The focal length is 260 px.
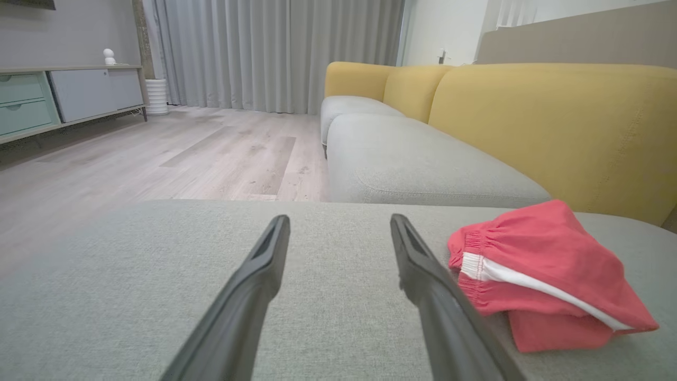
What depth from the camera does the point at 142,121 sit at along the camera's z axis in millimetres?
2373

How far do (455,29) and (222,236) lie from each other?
90.61 inches

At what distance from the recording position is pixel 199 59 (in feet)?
10.126

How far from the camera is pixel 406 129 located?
1.152 m

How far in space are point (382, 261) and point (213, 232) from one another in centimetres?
21.5

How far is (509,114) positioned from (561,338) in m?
0.943

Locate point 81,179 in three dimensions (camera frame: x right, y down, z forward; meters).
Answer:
(-1.271, -0.114, 1.227)

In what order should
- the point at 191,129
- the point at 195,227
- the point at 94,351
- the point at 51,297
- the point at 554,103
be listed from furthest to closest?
the point at 191,129 > the point at 554,103 > the point at 195,227 > the point at 51,297 > the point at 94,351

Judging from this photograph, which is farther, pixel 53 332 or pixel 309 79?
pixel 309 79

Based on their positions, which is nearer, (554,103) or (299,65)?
(554,103)

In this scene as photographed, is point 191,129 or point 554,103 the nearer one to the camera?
point 554,103

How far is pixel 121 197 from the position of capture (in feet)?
3.653

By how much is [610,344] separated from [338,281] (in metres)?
0.251

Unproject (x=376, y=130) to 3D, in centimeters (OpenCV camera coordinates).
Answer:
(15.7, -29.9, 108.0)

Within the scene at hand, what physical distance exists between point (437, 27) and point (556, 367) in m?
2.680

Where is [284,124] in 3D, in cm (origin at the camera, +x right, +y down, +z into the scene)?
(-58.3, -84.4, 277.6)

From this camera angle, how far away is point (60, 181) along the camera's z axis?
1.195 metres

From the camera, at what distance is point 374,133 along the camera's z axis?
1.021 m

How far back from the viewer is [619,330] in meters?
0.197

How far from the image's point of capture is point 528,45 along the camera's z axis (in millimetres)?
1201

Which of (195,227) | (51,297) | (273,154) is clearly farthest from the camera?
(273,154)

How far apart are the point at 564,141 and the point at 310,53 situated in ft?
10.332

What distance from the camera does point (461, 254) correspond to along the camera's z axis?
260 mm
